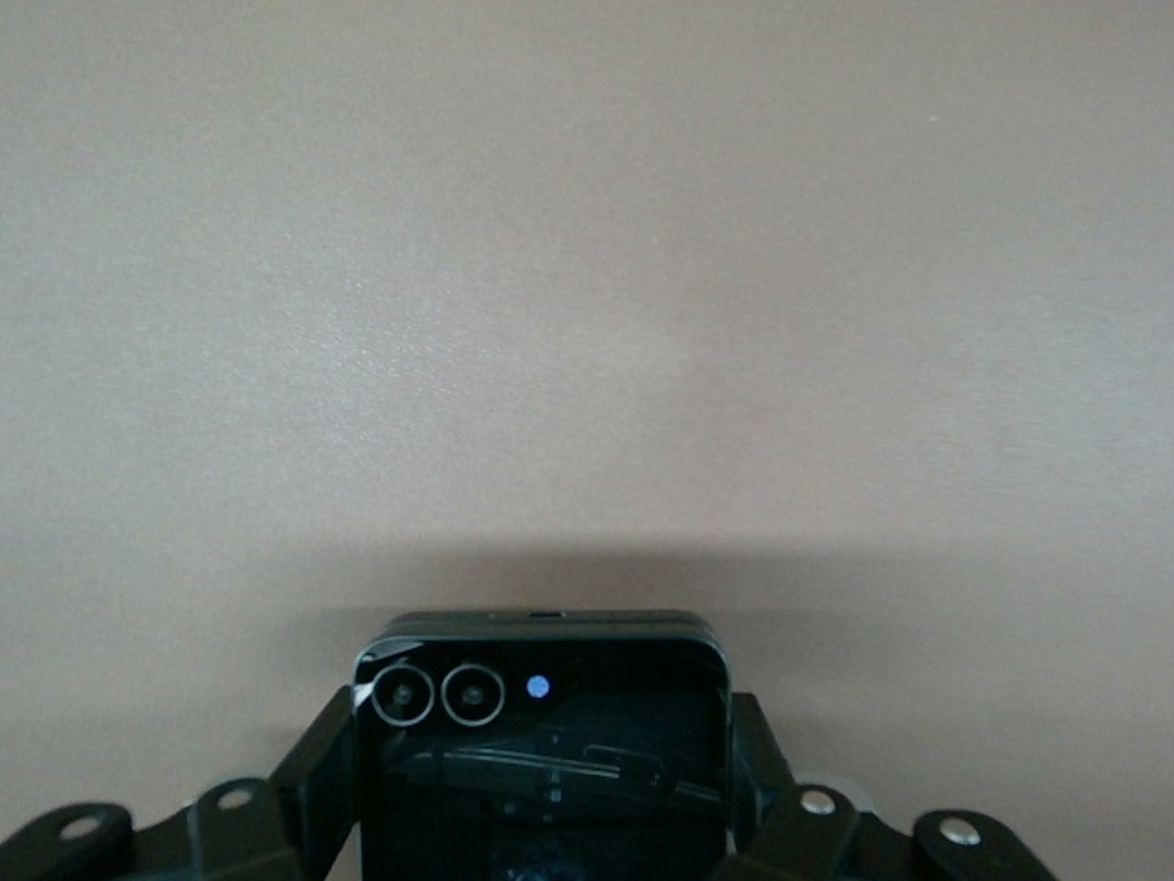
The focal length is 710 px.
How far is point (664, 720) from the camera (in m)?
0.131
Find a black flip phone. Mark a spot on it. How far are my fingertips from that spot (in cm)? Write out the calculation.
Where the fingertips would meet: at (548, 717), depth ≈ 16.4 cm
Black flip phone: at (536, 744), depth ≈ 13.1 cm
Forward = object depth - fingertip depth = 13.1 - 16.4 = -3.3 cm
Right of the fingertips ≈ 0.0 cm
Down from the fingertips ≈ -0.8 cm
Total distance = √(forward² + right² + down²) = √((-3.3)² + 0.0² + (-0.8)²) = 3.4 cm
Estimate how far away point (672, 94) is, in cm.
18.6
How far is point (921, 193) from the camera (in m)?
0.191
